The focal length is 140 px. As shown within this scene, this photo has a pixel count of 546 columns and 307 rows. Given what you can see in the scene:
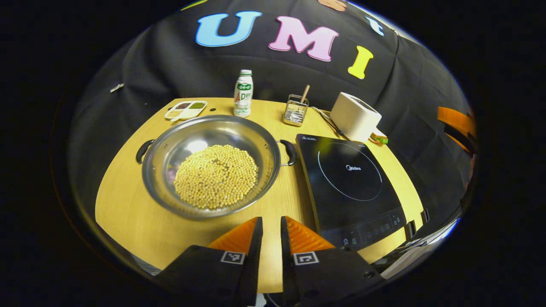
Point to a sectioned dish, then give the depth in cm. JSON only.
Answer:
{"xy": [185, 108], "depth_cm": 44.1}

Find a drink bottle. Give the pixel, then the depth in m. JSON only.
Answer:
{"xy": [243, 94], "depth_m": 0.408}

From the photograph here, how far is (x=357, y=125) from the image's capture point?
1.407 feet

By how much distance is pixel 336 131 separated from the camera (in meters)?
0.493

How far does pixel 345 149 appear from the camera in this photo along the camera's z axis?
1.142ft

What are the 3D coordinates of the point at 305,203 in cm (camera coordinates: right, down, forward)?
(6.7, 11.0, 26.2)

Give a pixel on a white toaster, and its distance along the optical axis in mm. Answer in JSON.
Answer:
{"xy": [356, 116], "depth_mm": 419}

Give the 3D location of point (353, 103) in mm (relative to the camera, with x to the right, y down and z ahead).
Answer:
(313, -231, 427)

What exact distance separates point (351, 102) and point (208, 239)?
0.639m

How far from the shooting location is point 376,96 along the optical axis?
72.3 cm

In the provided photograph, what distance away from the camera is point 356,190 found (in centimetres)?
24.2

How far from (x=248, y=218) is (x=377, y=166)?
375 mm

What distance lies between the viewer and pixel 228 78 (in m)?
0.577

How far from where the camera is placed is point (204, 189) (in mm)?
235

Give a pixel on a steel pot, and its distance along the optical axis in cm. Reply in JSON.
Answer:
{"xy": [211, 166], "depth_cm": 28.2}

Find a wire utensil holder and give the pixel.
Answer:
(295, 113)

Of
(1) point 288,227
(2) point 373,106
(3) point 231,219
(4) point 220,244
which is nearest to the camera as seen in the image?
(4) point 220,244

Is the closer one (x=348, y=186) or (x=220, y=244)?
(x=220, y=244)

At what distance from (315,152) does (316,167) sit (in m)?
0.052

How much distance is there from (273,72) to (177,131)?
1.933 feet

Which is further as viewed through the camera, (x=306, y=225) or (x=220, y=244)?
(x=306, y=225)

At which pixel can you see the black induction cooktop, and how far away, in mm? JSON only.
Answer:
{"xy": [349, 179], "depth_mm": 265}

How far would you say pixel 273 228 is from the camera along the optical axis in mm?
211
